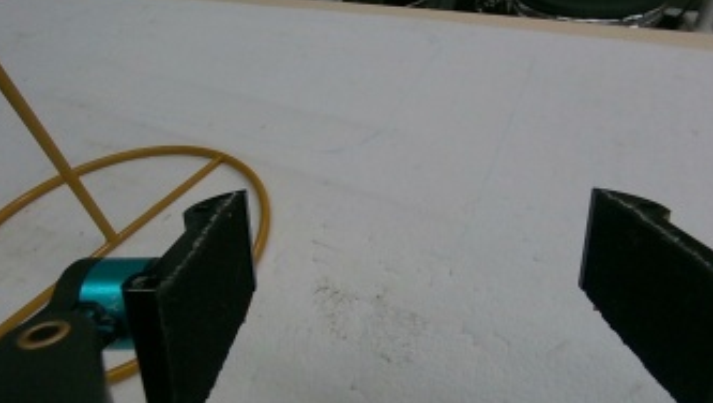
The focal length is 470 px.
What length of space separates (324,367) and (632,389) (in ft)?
0.36

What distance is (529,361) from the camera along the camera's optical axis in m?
0.17

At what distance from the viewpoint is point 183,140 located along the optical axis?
0.986 feet

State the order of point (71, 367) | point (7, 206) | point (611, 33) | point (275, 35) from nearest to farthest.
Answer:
point (71, 367), point (7, 206), point (611, 33), point (275, 35)

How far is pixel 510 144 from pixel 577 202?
0.05m

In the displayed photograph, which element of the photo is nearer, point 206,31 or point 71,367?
point 71,367

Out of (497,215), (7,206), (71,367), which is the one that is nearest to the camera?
(71,367)

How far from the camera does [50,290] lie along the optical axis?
21.4 centimetres

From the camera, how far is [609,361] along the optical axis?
0.547 ft

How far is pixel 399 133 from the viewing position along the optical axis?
282mm

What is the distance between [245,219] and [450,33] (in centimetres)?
33.1

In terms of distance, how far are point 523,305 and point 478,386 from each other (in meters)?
0.04

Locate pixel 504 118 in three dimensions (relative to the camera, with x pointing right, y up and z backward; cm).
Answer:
(9.1, 5.1, -28.3)

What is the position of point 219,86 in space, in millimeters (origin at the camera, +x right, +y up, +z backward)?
(-102, 86, -350)

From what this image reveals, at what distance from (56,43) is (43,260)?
31.6cm

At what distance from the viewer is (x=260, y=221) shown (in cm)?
23.9

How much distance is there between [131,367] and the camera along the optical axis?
18.0 centimetres

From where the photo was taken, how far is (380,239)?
0.728 ft

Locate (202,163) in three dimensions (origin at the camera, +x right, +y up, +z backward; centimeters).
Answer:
(-9.1, 2.2, -27.8)

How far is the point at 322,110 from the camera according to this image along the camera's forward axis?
1.017 feet

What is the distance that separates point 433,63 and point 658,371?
29.6cm

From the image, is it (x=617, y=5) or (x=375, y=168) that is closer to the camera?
(x=375, y=168)

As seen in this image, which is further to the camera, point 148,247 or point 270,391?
point 148,247
